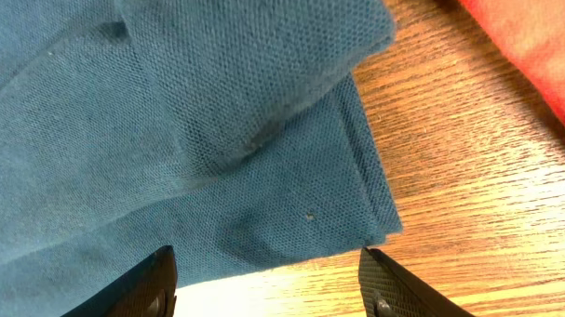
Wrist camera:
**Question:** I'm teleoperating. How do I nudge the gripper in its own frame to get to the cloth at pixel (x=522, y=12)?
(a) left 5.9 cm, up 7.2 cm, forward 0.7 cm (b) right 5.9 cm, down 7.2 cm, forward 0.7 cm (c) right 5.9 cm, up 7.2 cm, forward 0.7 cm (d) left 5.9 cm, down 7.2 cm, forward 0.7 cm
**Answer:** c

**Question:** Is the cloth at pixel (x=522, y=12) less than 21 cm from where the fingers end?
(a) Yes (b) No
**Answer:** a

